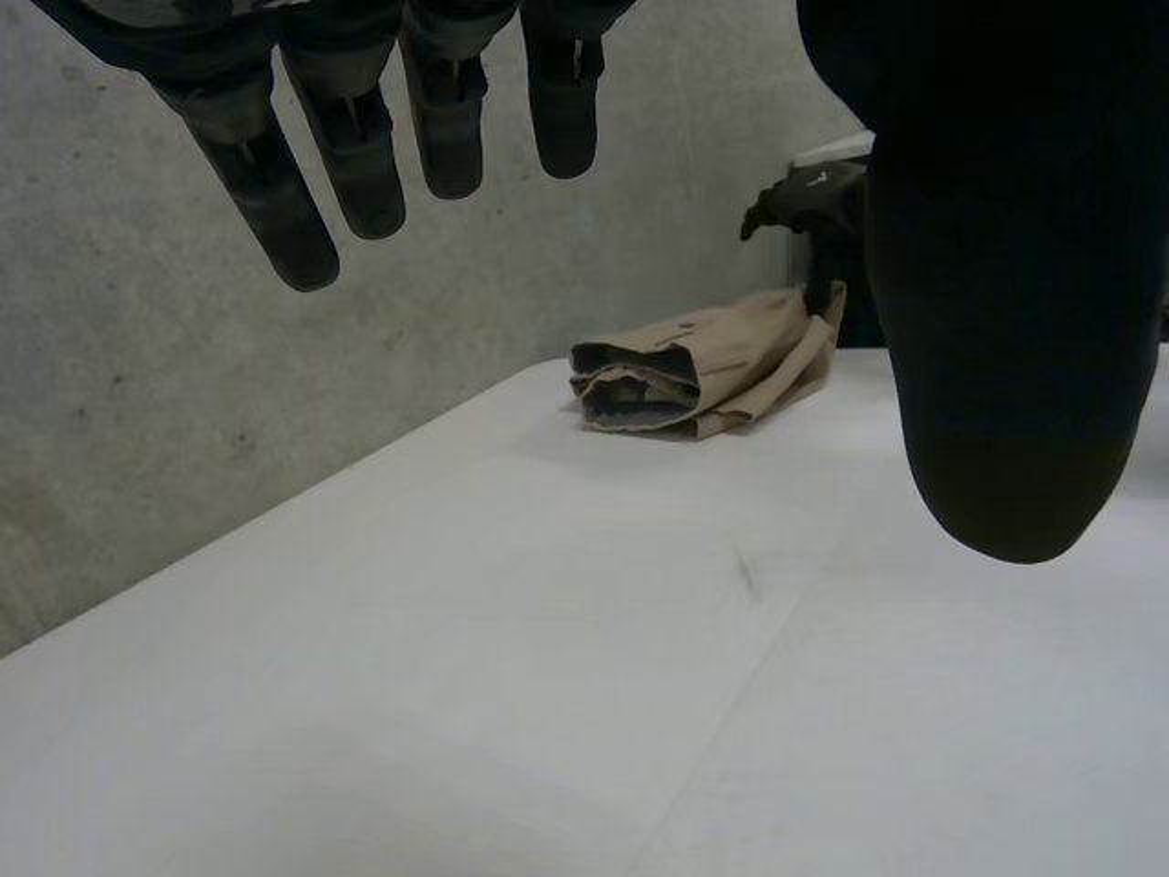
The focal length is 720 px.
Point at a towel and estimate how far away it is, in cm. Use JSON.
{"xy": [704, 373], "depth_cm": 59.3}
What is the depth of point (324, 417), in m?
0.762
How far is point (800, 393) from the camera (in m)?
0.664
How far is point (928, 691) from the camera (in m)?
0.311
